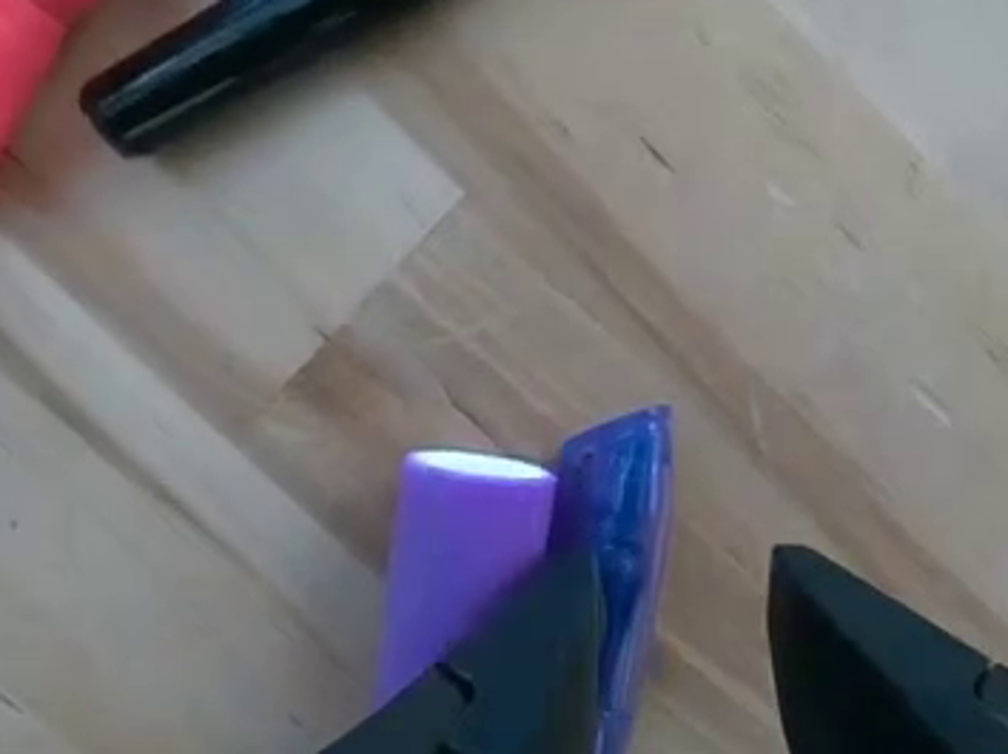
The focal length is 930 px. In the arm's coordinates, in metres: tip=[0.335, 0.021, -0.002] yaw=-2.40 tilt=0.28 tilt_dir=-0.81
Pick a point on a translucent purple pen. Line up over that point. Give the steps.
Translucent purple pen: at (625, 527)
Spot straight below the gripper: (686, 561)
Offset right in the image ≈ -0.007 m
Offset up in the image ≈ 0.007 m
Image right, in the arm's axes = (cos(yaw), sin(yaw)) = (cos(-2.40), sin(-2.40)) = (-0.737, -0.675)
Image up, in the arm's axes = (-sin(yaw), cos(yaw)) = (0.675, -0.737)
Move = offset right * image right + offset up * image up = -0.007 * (-0.737, -0.675) + 0.007 * (0.675, -0.737) = (0.010, 0.000) m
New position = tip + move = (0.335, 0.021) + (0.010, 0.000) = (0.345, 0.021) m
Length of the move = sqrt(0.010^2 + 0.000^2) = 0.010 m
Lined up before moving (within 0.02 m)? 0.010 < 0.02, so yes
